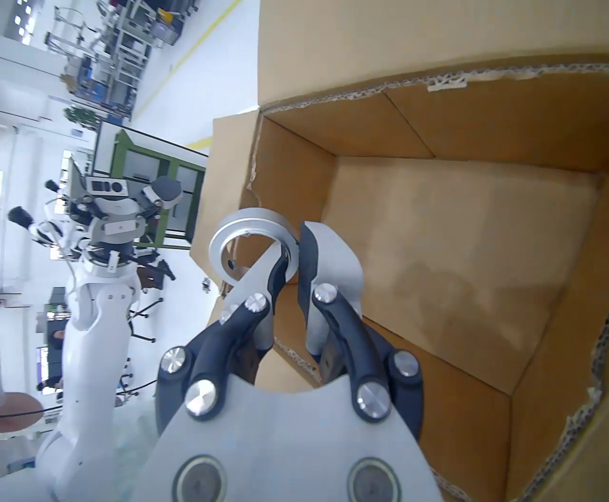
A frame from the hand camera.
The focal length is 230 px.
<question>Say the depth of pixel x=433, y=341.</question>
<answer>0.252m.</answer>
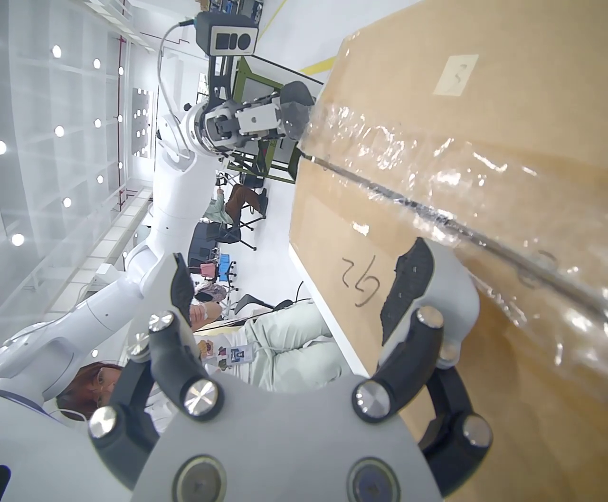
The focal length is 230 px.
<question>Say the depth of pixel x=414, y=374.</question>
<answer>0.061m.</answer>
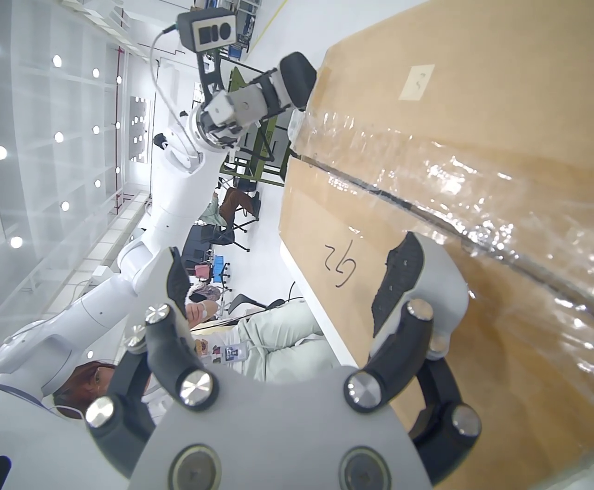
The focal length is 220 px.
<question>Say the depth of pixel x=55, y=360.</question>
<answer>0.395m.</answer>
